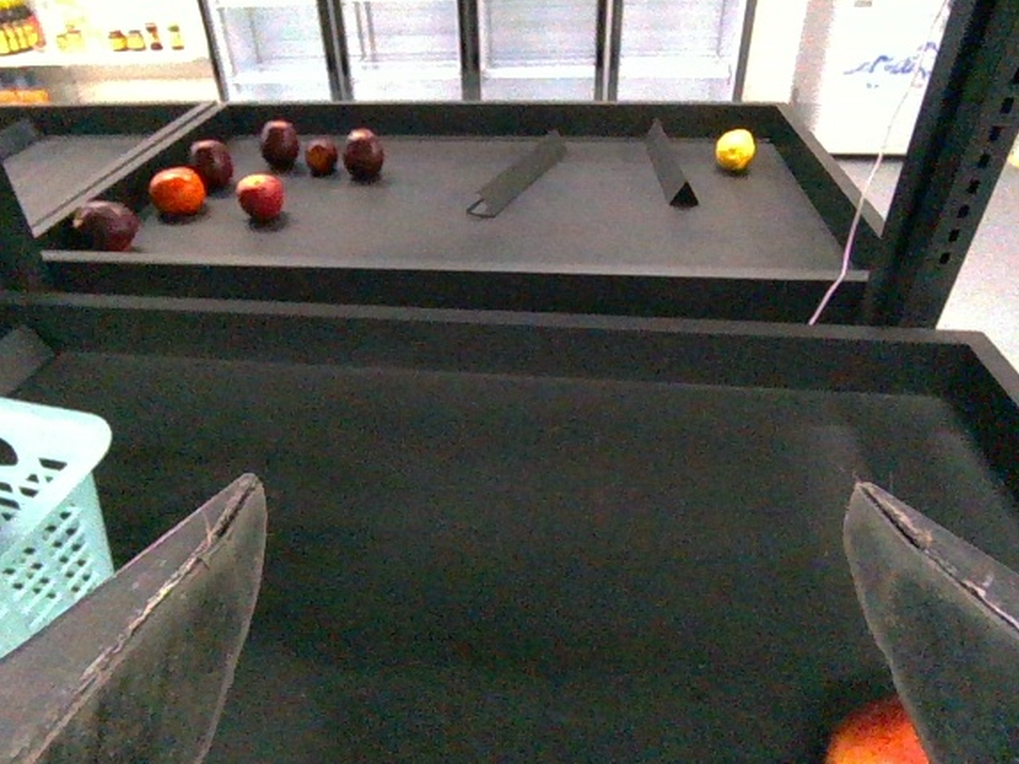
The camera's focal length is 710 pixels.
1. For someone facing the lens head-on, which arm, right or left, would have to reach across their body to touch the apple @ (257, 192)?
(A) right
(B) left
B
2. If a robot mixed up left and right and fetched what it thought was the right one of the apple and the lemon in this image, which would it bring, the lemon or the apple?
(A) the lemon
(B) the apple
B
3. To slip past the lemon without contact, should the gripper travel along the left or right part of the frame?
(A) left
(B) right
A
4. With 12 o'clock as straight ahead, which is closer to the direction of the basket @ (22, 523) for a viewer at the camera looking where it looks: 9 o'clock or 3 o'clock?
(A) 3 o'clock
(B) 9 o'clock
B
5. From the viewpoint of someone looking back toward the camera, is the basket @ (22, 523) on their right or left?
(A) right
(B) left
A
